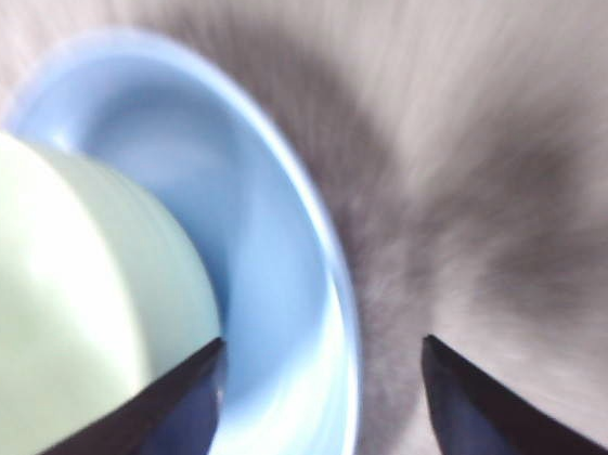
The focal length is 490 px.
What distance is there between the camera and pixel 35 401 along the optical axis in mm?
197

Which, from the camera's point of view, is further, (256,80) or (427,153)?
(256,80)

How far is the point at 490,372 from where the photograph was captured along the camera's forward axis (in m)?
0.133

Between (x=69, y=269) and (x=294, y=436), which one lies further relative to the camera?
(x=69, y=269)

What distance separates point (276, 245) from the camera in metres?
0.156

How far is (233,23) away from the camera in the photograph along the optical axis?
0.538 ft

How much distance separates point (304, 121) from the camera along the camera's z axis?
154mm

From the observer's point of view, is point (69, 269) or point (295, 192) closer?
point (295, 192)

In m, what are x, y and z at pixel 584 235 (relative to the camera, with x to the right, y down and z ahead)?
(0.067, 0.002, 0.116)

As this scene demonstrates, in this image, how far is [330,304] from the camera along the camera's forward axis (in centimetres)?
14.9

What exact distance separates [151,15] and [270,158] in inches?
3.31

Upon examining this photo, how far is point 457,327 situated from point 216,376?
0.224 feet

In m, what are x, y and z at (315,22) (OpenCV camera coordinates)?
(0.004, -0.061, 0.147)

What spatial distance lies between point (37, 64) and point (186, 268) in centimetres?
14.8

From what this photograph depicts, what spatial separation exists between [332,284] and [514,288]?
2.01 inches

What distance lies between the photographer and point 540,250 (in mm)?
122

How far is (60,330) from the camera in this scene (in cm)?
20.6

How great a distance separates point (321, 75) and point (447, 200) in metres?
0.054

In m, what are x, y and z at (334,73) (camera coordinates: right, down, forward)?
(0.009, -0.046, 0.146)

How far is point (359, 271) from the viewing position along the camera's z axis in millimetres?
151

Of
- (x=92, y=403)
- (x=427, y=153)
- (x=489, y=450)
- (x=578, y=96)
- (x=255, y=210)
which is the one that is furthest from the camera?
(x=92, y=403)

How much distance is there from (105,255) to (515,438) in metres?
0.105

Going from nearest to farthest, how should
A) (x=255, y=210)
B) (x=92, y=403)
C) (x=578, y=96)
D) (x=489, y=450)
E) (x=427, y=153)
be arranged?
(x=489, y=450) → (x=578, y=96) → (x=427, y=153) → (x=255, y=210) → (x=92, y=403)
